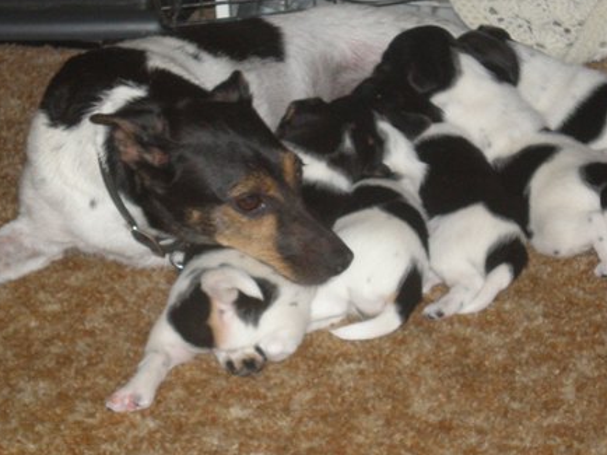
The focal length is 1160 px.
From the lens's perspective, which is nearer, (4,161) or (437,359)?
(437,359)

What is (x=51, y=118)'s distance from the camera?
9.90 feet

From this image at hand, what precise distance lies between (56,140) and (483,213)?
3.62 feet

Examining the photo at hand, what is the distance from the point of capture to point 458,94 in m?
3.22

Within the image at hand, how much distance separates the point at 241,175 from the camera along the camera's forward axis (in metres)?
2.67

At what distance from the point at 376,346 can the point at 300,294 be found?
0.90 feet

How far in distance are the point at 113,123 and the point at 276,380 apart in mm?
723

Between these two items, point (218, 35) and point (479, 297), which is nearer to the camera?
point (479, 297)

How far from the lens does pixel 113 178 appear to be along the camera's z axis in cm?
282

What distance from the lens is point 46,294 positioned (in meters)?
3.10

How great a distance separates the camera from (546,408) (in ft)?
8.75

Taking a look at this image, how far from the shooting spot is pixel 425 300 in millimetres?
3040

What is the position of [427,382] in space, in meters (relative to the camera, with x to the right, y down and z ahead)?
(0.29, 0.37, 2.74)

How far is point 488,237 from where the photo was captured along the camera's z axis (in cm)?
278

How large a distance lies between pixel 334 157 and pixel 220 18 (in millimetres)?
1325

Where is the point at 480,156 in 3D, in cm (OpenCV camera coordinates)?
(46, -19, 300)

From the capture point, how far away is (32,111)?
3.80 metres

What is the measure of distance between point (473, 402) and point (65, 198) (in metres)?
1.15

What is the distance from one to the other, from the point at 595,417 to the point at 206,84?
1.42 meters

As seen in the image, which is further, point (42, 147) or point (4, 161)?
point (4, 161)

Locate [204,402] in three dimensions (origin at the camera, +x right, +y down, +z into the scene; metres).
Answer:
(-0.23, 0.41, 2.73)
